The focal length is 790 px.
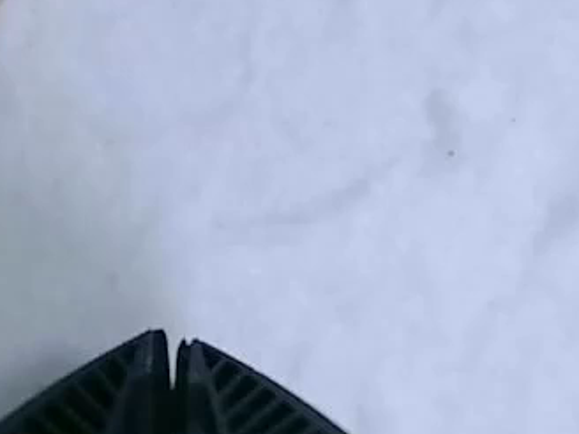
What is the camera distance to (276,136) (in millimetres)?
139

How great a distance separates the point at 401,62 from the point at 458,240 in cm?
3.4

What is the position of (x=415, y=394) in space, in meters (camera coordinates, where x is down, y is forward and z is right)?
(0.031, 0.142, 0.022)

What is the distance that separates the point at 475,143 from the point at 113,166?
6.6 cm

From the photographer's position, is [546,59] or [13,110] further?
[546,59]

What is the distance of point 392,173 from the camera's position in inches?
5.69

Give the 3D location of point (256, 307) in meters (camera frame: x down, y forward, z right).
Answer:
(0.016, 0.136, -0.006)

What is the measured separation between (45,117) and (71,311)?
32 mm

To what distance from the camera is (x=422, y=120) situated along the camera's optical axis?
0.15 metres

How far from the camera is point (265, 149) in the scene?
139mm

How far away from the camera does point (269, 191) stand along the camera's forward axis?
13.8cm

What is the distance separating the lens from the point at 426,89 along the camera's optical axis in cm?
14.7

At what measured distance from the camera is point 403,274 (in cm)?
14.4

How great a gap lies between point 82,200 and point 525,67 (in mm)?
85

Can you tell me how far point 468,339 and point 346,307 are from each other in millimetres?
24

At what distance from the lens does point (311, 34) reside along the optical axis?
14.2cm

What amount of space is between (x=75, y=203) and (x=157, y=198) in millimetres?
14

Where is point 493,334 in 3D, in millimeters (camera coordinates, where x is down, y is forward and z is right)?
(21, 147, 37)

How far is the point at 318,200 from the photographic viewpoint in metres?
0.14
